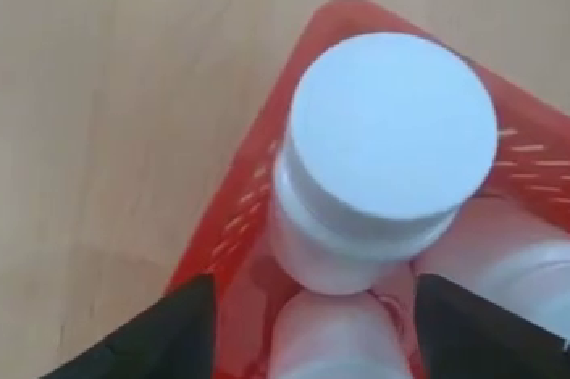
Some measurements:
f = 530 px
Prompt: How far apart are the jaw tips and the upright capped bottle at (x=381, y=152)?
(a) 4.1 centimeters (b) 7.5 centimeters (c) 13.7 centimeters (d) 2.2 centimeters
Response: a

